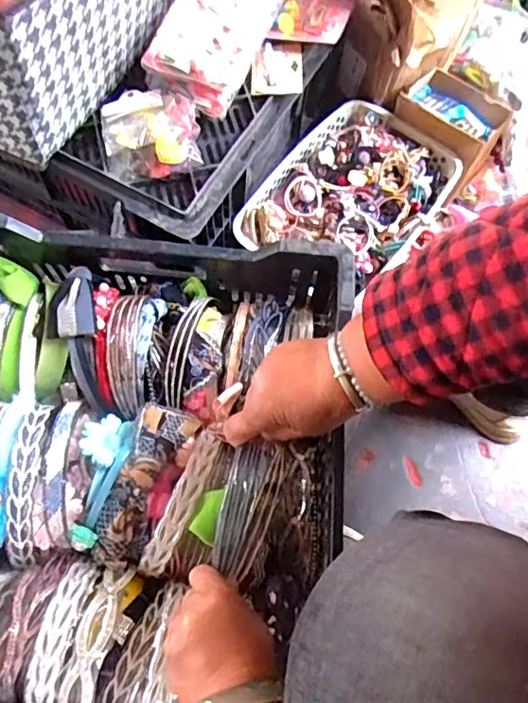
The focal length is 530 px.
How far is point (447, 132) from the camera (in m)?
0.720
